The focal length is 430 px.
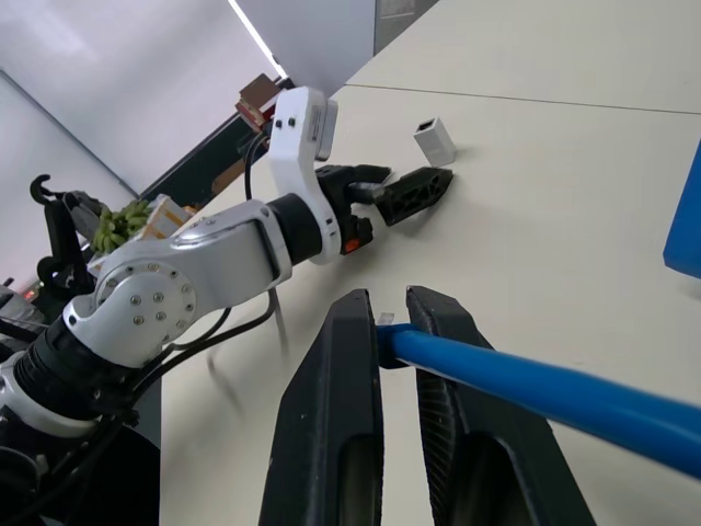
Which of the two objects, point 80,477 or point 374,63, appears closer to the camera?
point 80,477

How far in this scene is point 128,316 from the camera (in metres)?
0.241

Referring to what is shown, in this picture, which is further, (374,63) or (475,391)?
(374,63)

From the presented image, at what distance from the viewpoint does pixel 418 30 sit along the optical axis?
665 mm

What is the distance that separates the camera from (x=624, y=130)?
0.873ft

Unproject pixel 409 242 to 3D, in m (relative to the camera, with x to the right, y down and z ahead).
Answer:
(0.047, -0.015, 0.318)

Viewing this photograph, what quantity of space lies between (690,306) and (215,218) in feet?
0.823

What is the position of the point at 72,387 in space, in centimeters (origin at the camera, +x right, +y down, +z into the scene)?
(-16.0, 7.4, 25.2)

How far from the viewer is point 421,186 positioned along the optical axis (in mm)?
315

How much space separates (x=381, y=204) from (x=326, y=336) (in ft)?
0.802

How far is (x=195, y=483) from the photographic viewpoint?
0.276m

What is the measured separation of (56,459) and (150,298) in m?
0.126

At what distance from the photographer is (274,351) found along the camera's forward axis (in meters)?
0.322

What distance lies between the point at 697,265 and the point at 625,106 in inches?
6.87

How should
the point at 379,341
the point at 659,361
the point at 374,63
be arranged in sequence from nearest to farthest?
the point at 379,341
the point at 659,361
the point at 374,63

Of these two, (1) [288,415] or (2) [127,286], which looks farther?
(2) [127,286]

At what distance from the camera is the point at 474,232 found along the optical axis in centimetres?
28.6

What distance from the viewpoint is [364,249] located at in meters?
0.344

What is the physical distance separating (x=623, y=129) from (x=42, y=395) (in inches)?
15.25

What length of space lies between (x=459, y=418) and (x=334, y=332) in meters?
0.024

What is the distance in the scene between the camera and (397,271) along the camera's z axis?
0.304 metres

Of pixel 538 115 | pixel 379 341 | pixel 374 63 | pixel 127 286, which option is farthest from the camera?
pixel 374 63

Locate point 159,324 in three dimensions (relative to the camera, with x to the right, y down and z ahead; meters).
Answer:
(-0.108, 0.036, 0.251)
